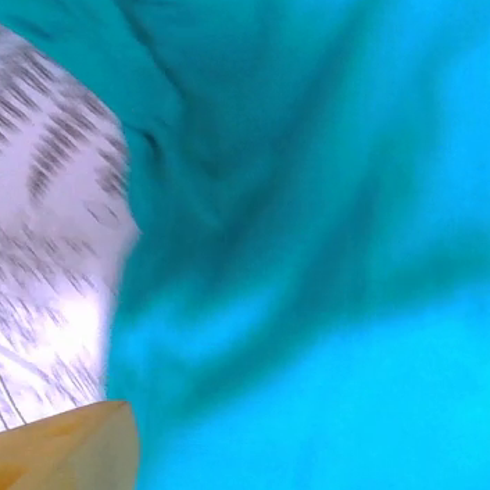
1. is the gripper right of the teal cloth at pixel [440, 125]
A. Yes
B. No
B.
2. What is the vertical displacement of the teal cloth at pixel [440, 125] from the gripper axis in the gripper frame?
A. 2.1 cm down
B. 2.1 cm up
B.
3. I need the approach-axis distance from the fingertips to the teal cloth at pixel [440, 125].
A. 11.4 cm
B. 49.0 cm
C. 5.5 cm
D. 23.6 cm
A.
